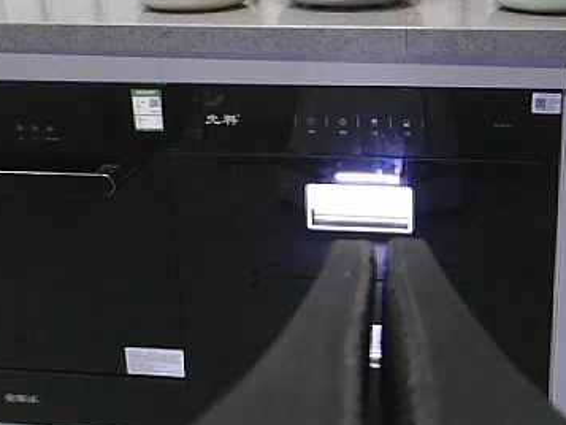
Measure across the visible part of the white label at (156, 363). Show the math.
Physical size ≈ 10.0 cm
Edge pixels: (126, 363), (184, 363)
Apparent size = 184 - 126 = 58 px
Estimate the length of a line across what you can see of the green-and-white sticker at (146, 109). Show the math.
Physical size ≈ 6.6 cm
Edge pixels: (146, 90), (148, 133)
Apparent size = √((148 - 146)² + (133 - 90)²) = 43 px
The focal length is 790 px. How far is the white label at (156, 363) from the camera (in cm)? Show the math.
Distance = focal length · physical size / apparent size = 790 · 10.0 / 58 = 136.2 cm
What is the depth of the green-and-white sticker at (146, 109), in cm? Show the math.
Distance = focal length · physical size / apparent size = 790 · 6.6 / 43 = 121.3 cm
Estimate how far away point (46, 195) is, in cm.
123.2
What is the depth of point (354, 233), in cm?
121.0
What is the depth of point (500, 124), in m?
1.132
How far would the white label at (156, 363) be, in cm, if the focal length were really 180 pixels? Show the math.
Distance = focal length · physical size / apparent size = 180 · 10.0 / 58 = 31.0 cm
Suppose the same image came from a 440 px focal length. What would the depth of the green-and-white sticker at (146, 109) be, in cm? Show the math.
Distance = focal length · physical size / apparent size = 440 · 6.6 / 43 = 67.5 cm
